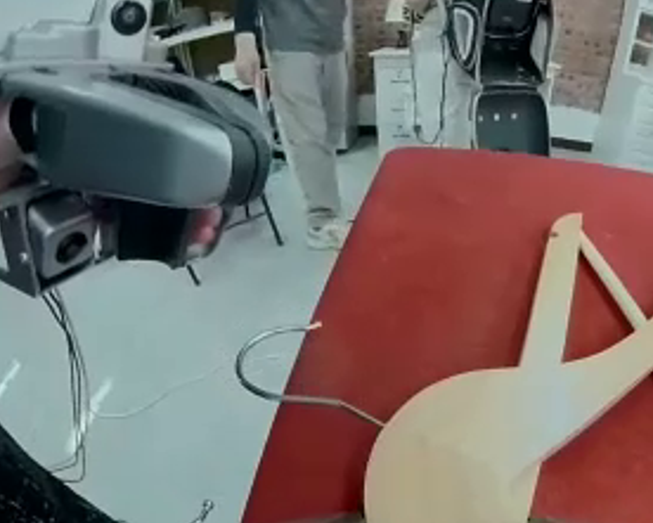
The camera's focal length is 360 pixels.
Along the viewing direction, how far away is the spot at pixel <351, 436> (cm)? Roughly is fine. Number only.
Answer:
14
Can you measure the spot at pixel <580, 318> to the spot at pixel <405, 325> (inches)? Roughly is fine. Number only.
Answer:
4
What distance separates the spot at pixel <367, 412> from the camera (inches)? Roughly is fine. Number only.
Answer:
6
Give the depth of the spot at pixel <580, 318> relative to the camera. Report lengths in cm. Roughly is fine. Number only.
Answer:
16
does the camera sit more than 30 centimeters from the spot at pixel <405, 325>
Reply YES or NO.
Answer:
NO
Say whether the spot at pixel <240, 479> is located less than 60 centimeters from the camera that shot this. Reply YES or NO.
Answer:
NO
